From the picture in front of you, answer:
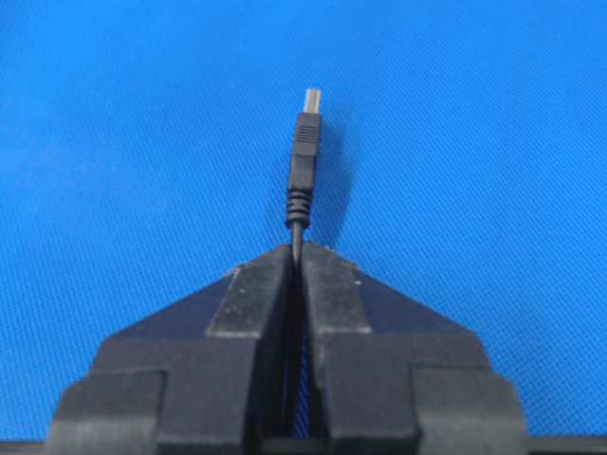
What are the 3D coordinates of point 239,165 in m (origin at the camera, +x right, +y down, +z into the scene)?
(-0.019, -0.022, 0.192)

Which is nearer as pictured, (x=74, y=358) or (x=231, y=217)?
(x=74, y=358)

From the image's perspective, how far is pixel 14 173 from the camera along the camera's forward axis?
0.632 feet

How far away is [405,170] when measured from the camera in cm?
19.0

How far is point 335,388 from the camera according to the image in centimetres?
7.3

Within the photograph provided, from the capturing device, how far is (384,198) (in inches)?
7.27

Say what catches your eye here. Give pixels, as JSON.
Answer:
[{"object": "wire", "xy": [303, 181]}]

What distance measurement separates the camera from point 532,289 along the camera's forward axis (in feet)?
0.55

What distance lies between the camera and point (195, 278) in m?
0.17

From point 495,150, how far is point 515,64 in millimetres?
40

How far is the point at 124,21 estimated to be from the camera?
0.23 meters

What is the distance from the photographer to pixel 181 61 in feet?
0.71

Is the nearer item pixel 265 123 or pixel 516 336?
pixel 516 336

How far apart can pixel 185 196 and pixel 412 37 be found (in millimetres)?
102

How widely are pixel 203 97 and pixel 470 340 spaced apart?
150mm

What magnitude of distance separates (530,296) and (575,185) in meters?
0.04

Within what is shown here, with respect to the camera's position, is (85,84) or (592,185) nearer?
(592,185)

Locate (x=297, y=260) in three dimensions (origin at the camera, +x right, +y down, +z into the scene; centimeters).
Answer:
(-0.1, 0.6, 15.4)
